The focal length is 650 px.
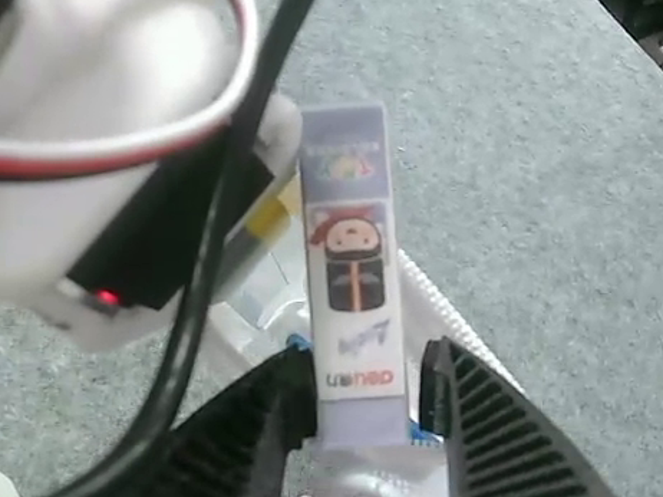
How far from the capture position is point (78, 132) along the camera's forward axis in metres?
0.092

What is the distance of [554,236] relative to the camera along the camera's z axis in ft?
1.304

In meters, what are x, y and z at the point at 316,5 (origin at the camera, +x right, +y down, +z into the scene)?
(-0.010, -0.171, 0.470)

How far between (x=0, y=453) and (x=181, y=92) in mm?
253

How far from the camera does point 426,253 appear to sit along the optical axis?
0.376m

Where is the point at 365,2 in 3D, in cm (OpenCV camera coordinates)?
(2.5, -17.8, 48.1)

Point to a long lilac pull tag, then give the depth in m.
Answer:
(349,270), 0.125 m

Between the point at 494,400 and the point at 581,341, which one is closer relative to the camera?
the point at 494,400

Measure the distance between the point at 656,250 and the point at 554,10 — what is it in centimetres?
21.9

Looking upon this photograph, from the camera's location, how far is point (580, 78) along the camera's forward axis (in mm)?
478

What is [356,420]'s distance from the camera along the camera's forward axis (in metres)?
0.127

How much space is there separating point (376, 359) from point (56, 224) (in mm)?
61

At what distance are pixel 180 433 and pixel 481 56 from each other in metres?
0.425

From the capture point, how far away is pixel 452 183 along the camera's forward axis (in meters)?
0.407

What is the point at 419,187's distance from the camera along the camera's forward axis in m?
0.401

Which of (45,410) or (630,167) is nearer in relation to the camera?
(45,410)

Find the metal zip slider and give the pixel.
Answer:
(379, 491)

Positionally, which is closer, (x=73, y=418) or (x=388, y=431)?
(x=388, y=431)

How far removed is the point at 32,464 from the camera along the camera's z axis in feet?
0.945
